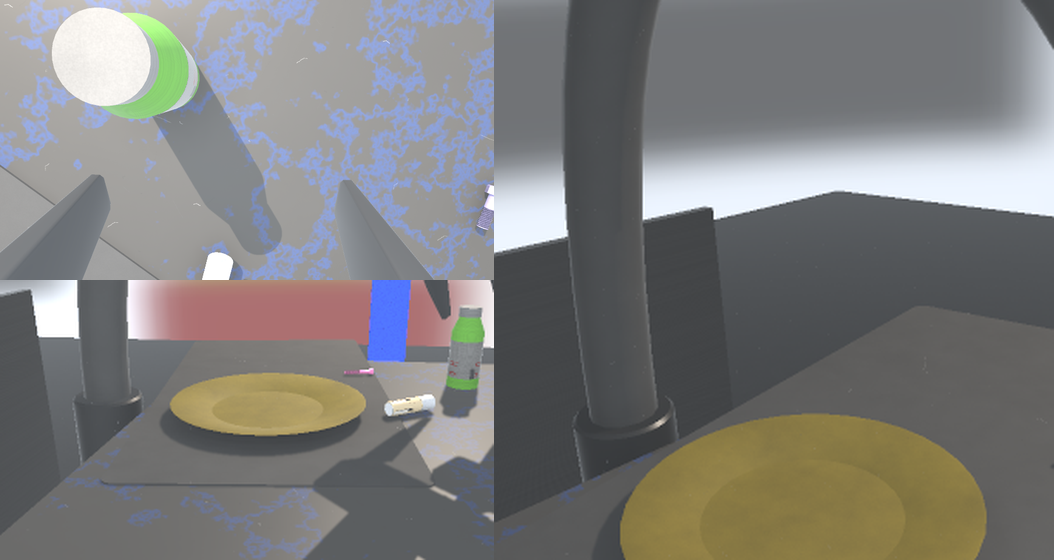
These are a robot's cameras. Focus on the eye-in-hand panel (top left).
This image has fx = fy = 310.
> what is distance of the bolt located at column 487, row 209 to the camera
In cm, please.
23.5 cm
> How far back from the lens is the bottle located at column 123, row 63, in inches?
3.9 in
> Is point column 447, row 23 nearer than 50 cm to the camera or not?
Yep
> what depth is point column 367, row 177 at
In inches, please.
9.1 in
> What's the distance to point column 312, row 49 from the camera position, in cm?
21.5 cm
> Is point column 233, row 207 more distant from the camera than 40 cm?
Nope
